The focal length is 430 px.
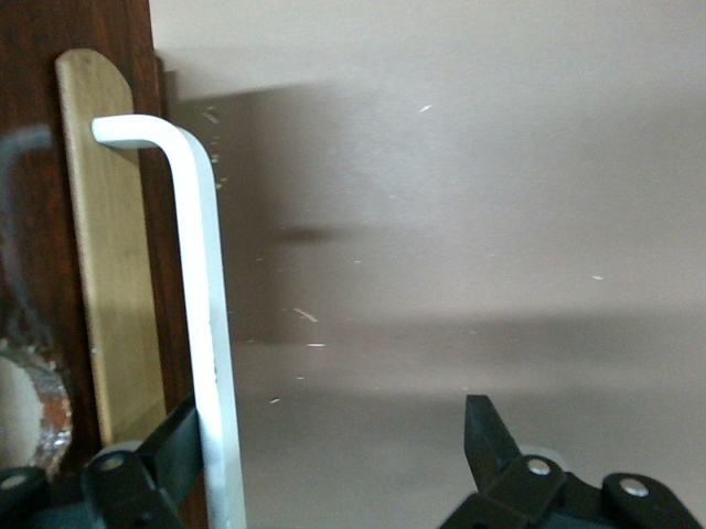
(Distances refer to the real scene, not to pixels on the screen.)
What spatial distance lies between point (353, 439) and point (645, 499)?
0.701 ft

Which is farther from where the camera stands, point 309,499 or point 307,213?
point 309,499

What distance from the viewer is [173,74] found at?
280 millimetres

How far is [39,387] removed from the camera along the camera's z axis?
12.6 cm

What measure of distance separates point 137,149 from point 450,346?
201 mm

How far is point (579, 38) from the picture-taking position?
23.6cm

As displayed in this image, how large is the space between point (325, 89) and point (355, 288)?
0.410ft

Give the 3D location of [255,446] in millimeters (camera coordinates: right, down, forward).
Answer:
(-71, 124, 297)

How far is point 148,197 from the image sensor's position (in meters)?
0.16

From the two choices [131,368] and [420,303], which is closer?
[131,368]

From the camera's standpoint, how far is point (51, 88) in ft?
0.42

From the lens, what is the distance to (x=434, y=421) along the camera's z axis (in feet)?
0.90

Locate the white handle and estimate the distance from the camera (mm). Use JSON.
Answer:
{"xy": [211, 331], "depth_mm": 127}

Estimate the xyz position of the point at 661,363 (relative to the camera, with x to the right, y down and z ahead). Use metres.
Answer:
(0.177, 0.054, 0.246)

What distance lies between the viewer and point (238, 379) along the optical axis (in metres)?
0.29

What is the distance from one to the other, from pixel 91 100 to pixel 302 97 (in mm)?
151

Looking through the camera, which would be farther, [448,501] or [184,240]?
[448,501]

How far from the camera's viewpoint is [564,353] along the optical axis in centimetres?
25.5
